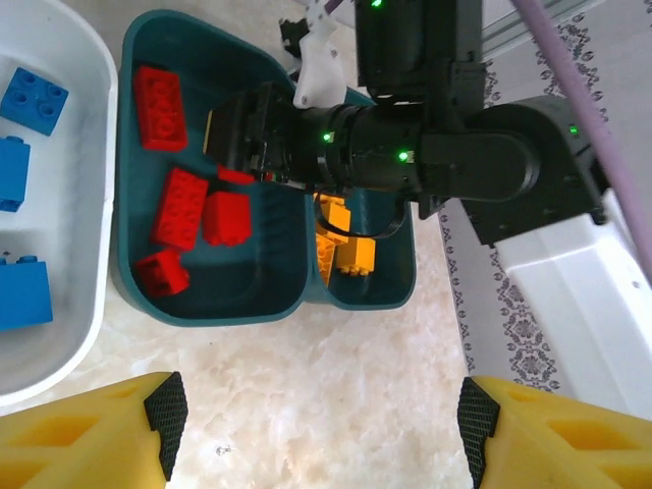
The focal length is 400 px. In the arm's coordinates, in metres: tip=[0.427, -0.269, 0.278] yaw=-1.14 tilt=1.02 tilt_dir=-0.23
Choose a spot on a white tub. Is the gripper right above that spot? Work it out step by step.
White tub: pixel (72, 172)
Going straight down, the gripper lands at: (55, 370)
Gap right in the image ≈ -0.015 m, ignoring height (the point only appears right of the landing spot because of the viewpoint)
Gap up in the image ≈ 0.139 m
Image right, in the arm's axes = (cos(yaw), sin(yaw)) = (cos(-1.14), sin(-1.14)) = (0.418, -0.909)
Image up, in the arm's axes = (-sin(yaw), cos(yaw)) = (0.909, 0.418)
Move = gap right × image right + gap up × image up = -0.015 × (0.418, -0.909) + 0.139 × (0.909, 0.418) = (0.120, 0.072) m
Target = tip + move = (0.427, -0.269) + (0.120, 0.072) = (0.547, -0.197) m
Distance to move = √(0.120² + 0.072²) = 0.140 m
Lined up (within 0.02 m)? 0.140 ≥ 0.02, so no
